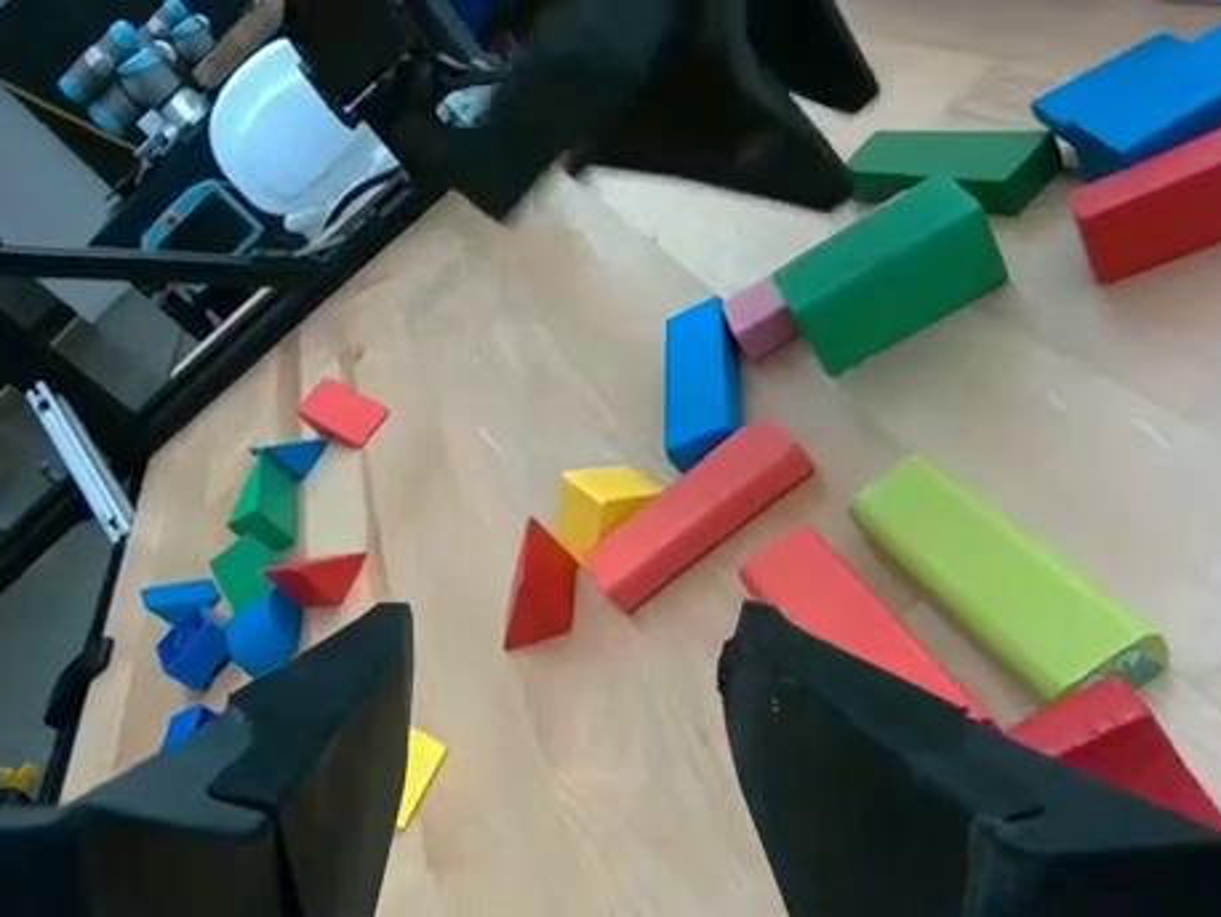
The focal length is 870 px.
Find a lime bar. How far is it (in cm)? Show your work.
Position in the image: (1001, 577)
Opposite edges: (971, 635), (1040, 544)
Apparent span = sqrt((1040 - 971)^2 + (635 - 544)^2) = 114 px
Physical span: about 2.6 cm
Depth = focal length * physical span / apparent span = 870 * 2.6 / 114 = 19.8 cm
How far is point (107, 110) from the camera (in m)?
2.784
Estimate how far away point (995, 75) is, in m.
0.339
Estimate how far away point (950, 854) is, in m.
0.062
